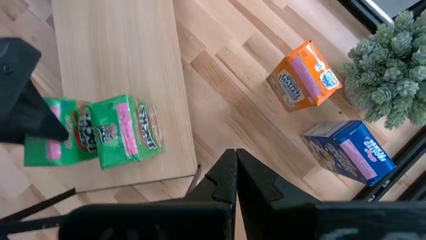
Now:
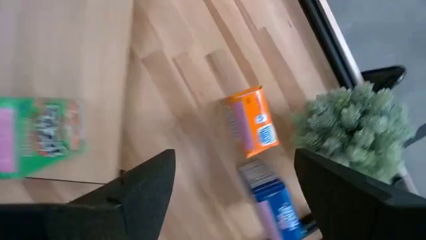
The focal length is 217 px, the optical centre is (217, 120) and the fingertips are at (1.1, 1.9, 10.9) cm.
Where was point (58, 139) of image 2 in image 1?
[150, 135]
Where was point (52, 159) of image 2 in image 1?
[152, 152]
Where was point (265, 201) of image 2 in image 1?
[347, 140]
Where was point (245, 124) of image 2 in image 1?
[306, 75]
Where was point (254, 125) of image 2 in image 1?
[315, 73]
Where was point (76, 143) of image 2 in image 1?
[160, 142]
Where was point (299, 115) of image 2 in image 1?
[346, 64]
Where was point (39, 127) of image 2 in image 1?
[140, 122]
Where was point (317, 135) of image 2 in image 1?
[373, 73]
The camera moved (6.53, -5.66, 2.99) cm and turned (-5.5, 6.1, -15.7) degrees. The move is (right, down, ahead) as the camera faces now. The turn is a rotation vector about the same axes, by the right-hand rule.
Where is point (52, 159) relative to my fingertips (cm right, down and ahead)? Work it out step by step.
Same point in image 1: (152, 152)
Lens distortion: small
Without the rotation = (152, 152) rotated by (5.5, -6.1, 15.7) degrees = (123, 109)
Shift in x = 123 − 52 = 71 px
Pixels from centre = 123 − 217 = -94 px
Depth = (focal length × move right − pixels from centre × move ahead) / shift = (217 × 6.53 − (-94) × 2.99) / 71 = (1417.01 − (-281.06)) / 71 = 1698.07 / 71 = 23.9 cm
Right of the camera ≈ -18.5 cm
Down from the camera ≈ 4.4 cm
Offset = (right, down, depth) − fingertips = (-18.5, 4.4, 23.9) − (1.1, 1.9, 10.9) = (-19.6, 2.5, 13.0) cm
If I closed now, would that point be between the fingertips? no
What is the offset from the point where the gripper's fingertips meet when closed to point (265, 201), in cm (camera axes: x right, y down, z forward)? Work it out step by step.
Same point in image 1: (347, 140)
Lens distortion: small
Without the rotation = (347, 140) rotated by (5.5, -6.1, 15.7) degrees = (310, 148)
Shift in y = 148 − 201 = -53 px
Pixels from centre = 148 − 120 = 28 px
Depth = (focal length × move down − pixels from centre × move ahead) / shift = (217 × (-5.66) − 28 × 2.99) / (-53) = (-1228.22 − 83.72) / (-53) = -1311.94 / (-53) = 24.8 cm
Right of the camera = (x − centre x) × depth / focal length = (265 − 217) × 24.8 / 217 = 5.5 cm
Down from the camera = (y − centre y) × depth / focal length = (201 − 120) × 24.8 / 217 = 9.3 cm
Offset = (right, down, depth) − fingertips = (5.5, 9.3, 24.8) − (1.1, 1.9, 10.9) = (4.4, 7.4, 13.9) cm
If I closed now, would that point be between the fingertips? no
